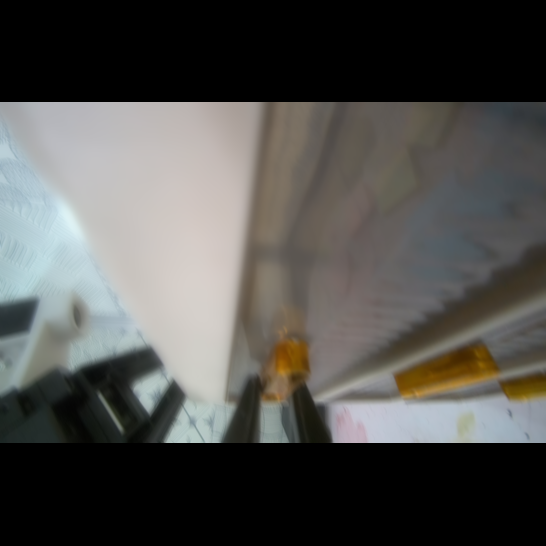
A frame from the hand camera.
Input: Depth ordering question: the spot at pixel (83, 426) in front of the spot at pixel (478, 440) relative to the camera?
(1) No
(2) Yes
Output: 2
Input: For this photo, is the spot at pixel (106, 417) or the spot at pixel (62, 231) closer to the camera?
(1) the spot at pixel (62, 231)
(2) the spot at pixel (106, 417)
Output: 2
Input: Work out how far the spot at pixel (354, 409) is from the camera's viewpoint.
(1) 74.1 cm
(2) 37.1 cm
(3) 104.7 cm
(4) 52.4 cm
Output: 2
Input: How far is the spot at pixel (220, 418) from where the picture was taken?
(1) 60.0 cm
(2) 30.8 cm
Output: 1
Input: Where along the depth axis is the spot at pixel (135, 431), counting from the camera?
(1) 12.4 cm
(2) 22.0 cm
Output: 1
